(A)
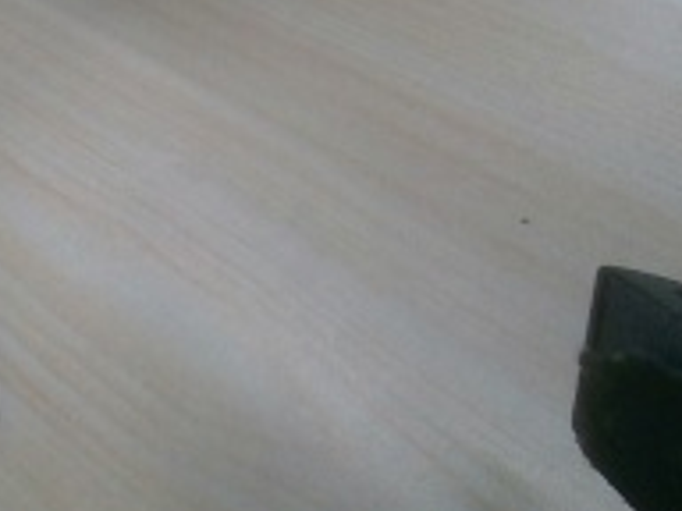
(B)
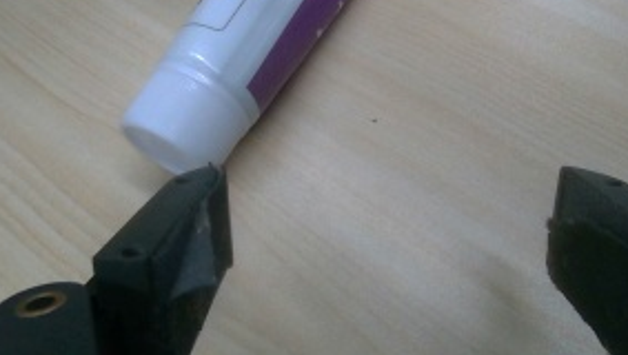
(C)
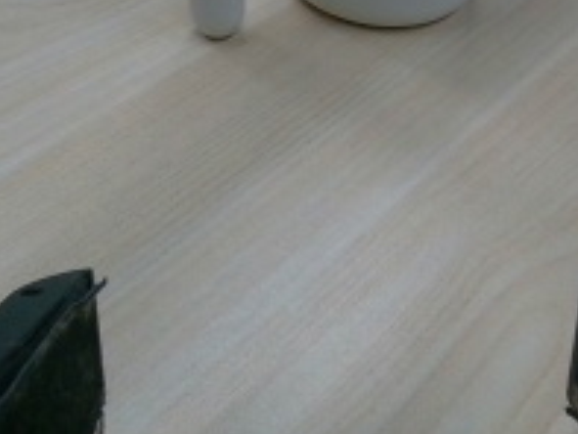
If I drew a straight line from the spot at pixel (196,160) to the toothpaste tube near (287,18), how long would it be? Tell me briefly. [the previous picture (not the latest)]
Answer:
About 4.7 centimeters apart.
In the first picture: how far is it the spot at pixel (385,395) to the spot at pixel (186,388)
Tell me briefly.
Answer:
Estimated: 3.6 centimeters.
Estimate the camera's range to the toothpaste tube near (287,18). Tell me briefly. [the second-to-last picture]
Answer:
13.4 centimeters from the camera.
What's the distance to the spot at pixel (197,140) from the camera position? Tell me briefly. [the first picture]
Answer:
It's 16.9 centimeters away.
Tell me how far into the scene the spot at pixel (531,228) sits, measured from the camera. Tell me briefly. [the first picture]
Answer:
Close to 15.8 centimeters.
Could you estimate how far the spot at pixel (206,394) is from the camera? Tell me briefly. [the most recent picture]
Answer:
The depth is 13.6 centimeters.
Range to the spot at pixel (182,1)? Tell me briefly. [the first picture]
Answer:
Around 19.0 centimeters.
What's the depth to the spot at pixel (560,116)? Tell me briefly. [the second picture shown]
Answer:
Its depth is about 14.0 centimeters.
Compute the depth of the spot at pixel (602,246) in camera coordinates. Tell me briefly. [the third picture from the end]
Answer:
15.6 centimeters from the camera.
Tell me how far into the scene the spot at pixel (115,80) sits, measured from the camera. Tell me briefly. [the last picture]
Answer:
Close to 19.8 centimeters.
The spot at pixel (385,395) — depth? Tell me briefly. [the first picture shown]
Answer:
Around 14.0 centimeters.
